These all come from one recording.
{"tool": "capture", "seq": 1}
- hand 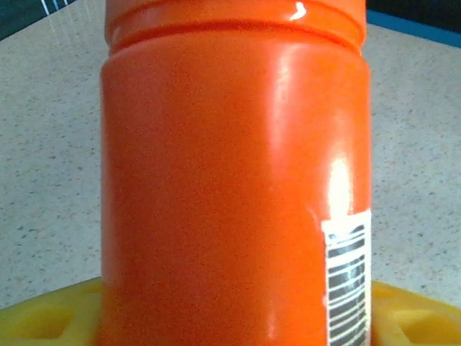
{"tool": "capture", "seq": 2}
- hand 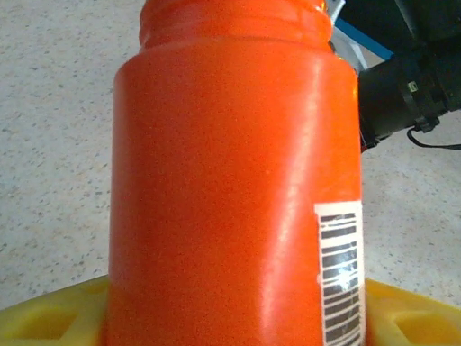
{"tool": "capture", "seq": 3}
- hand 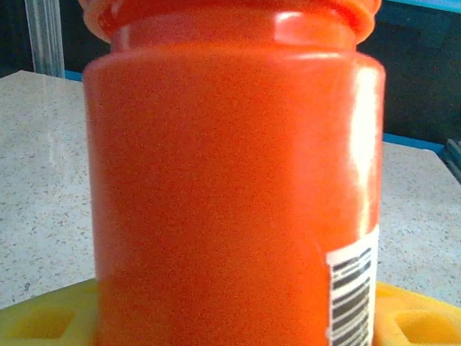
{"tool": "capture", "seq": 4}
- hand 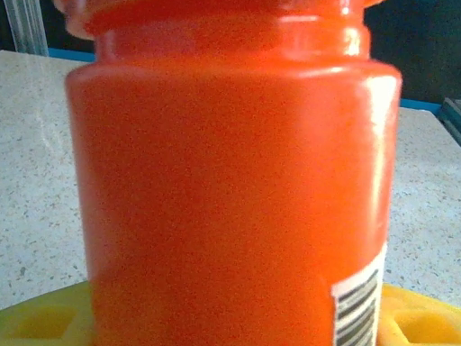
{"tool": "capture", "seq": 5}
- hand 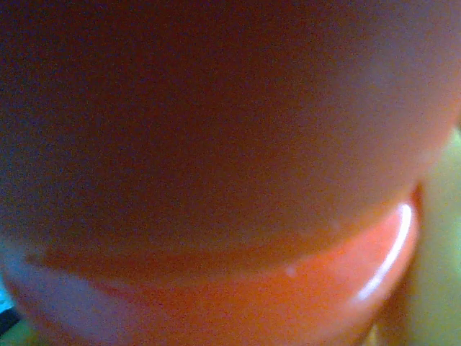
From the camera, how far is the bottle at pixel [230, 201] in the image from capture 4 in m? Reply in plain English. Its depth is about 0.047 m.
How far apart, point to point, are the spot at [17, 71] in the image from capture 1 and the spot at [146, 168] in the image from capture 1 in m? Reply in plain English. That's roughly 0.463 m.
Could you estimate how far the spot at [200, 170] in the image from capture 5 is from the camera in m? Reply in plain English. I'd say 0.044 m.
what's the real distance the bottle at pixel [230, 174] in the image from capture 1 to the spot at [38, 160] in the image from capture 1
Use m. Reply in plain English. Somewhere around 0.340 m.
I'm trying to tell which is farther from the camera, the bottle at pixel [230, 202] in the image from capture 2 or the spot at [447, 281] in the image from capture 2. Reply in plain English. I'd go with the spot at [447, 281] in the image from capture 2.
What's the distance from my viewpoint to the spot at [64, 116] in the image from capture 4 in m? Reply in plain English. Depth: 0.418 m.
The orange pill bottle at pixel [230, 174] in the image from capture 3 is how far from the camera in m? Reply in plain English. The orange pill bottle at pixel [230, 174] in the image from capture 3 sits about 0.048 m away.
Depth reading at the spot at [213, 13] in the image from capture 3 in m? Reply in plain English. I'd say 0.048 m.
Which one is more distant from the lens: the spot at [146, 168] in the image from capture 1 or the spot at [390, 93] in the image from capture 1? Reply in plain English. The spot at [390, 93] in the image from capture 1.
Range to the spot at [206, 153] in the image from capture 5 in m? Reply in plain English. 0.043 m.
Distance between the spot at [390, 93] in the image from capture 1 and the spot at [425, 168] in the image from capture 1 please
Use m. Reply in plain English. 0.118 m or so.
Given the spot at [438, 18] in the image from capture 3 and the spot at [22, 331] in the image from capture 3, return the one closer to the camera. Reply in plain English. I'd say the spot at [22, 331] in the image from capture 3.
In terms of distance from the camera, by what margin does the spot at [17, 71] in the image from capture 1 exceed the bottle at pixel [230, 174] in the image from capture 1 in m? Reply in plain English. 0.374 m more distance.
